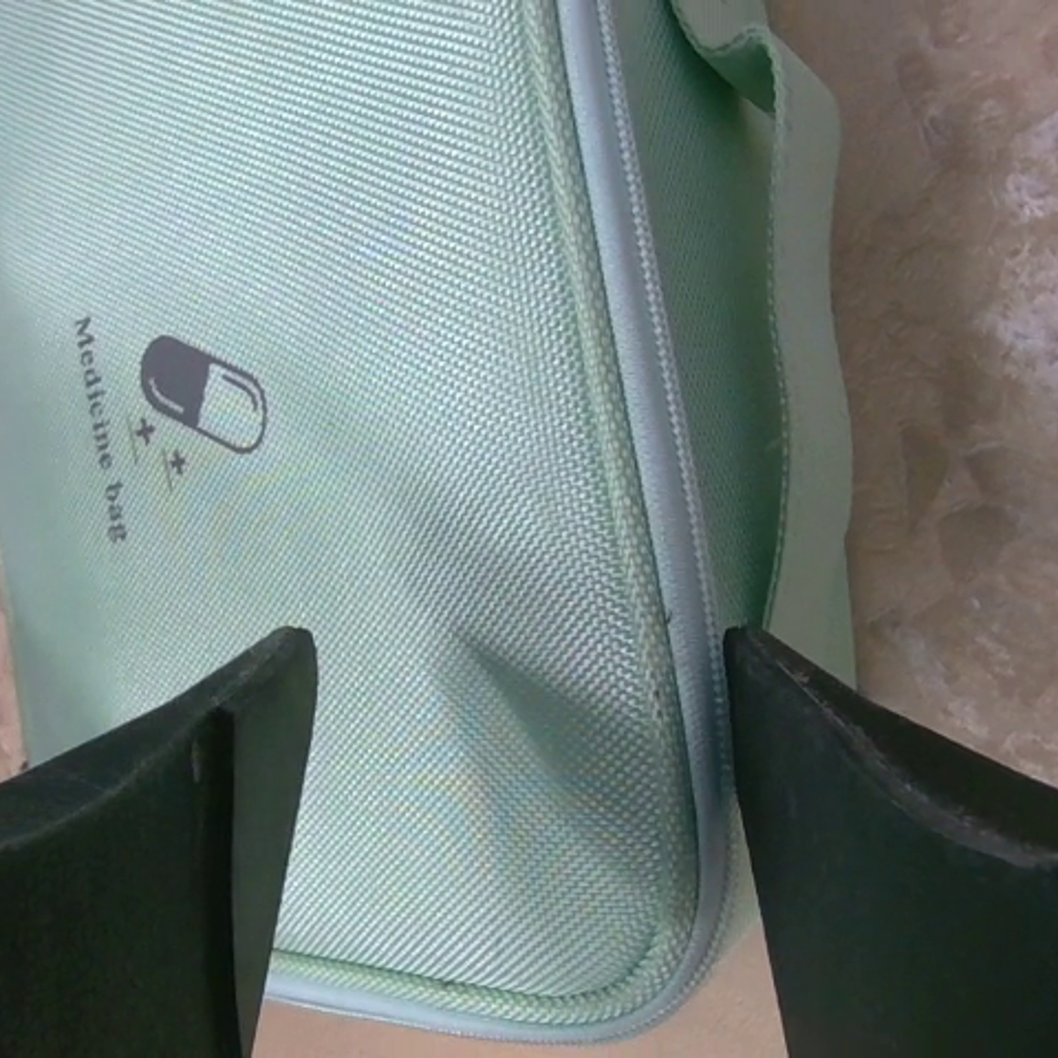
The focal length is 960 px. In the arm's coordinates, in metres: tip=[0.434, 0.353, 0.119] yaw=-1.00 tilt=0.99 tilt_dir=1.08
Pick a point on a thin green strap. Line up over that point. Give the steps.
Thin green strap: at (739, 45)
Going straight down, the gripper lands at: (516, 642)
Offset right in the image ≈ 0.022 m
Offset up in the image ≈ 0.095 m
Image right, in the arm's axes = (cos(yaw), sin(yaw)) = (cos(-1.00), sin(-1.00)) = (0.540, -0.841)
Image up, in the arm's axes = (-sin(yaw), cos(yaw)) = (0.841, 0.540)
Move = offset right × image right + offset up × image up = 0.022 × (0.540, -0.841) + 0.095 × (0.841, 0.540) = (0.092, 0.033) m
Target = tip + move = (0.434, 0.353) + (0.092, 0.033) = (0.526, 0.386) m
Distance to move = √(0.092² + 0.033²) = 0.098 m
Lined up before moving (within 0.02 m)? 0.098 ≥ 0.02, so no
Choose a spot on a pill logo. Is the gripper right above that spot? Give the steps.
Pill logo: at (201, 391)
Going straight down, the gripper lands at: (516, 642)
Offset right in the image ≈ -0.070 m
Offset up in the image ≈ 0.043 m
Image right, in the arm's axes = (cos(yaw), sin(yaw)) = (cos(-1.00), sin(-1.00)) = (0.540, -0.841)
Image up, in the arm's axes = (-sin(yaw), cos(yaw)) = (0.841, 0.540)
Move = offset right × image right + offset up × image up = -0.070 × (0.540, -0.841) + 0.043 × (0.841, 0.540) = (-0.002, 0.082) m
Target = tip + move = (0.434, 0.353) + (-0.002, 0.082) = (0.432, 0.435) m
Distance to move = √((-0.002)² + 0.082²) = 0.082 m
Lined up (within 0.02 m)? 0.082 ≥ 0.02, so no
